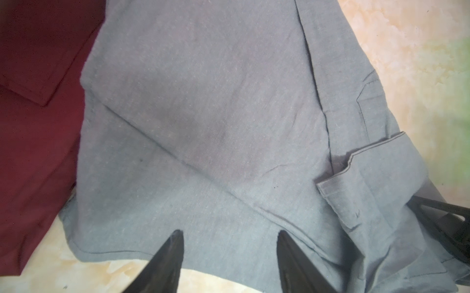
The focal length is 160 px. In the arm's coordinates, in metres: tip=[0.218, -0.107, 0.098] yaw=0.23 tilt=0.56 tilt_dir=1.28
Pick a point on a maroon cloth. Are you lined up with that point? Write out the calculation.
Maroon cloth: pixel (49, 32)
Going straight down, the gripper lands at: (202, 197)
Gap right in the picture ≈ -0.114 m
Gap up in the picture ≈ 0.129 m
Picture right, in the arm's axes = (cos(yaw), sin(yaw)) = (cos(0.23), sin(0.23)) = (0.974, 0.228)
Picture up, in the arm's axes = (-sin(yaw), cos(yaw)) = (-0.228, 0.974)
Move = gap right × picture right + gap up × picture up = -0.114 × (0.974, 0.228) + 0.129 × (-0.228, 0.974) = (-0.140, 0.100) m
Target = tip + move = (0.218, -0.107) + (-0.140, 0.100) = (0.078, -0.007) m
Length of the move = √((-0.140)² + 0.100²) = 0.172 m
Lined up (within 0.02 m)? 0.172 ≥ 0.02, so no
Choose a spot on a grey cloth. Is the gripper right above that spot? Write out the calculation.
Grey cloth: pixel (242, 137)
Going straight down, the gripper lands at: (202, 197)
Gap right in the picture ≈ 0.046 m
Gap up in the picture ≈ 0.062 m
Picture right, in the arm's axes = (cos(yaw), sin(yaw)) = (cos(0.23), sin(0.23)) = (0.974, 0.228)
Picture up, in the arm's axes = (-sin(yaw), cos(yaw)) = (-0.228, 0.974)
Move = gap right × picture right + gap up × picture up = 0.046 × (0.974, 0.228) + 0.062 × (-0.228, 0.974) = (0.031, 0.071) m
Target = tip + move = (0.218, -0.107) + (0.031, 0.071) = (0.249, -0.036) m
Length of the move = √(0.031² + 0.071²) = 0.077 m
Lined up (within 0.02 m)? 0.077 ≥ 0.02, so no
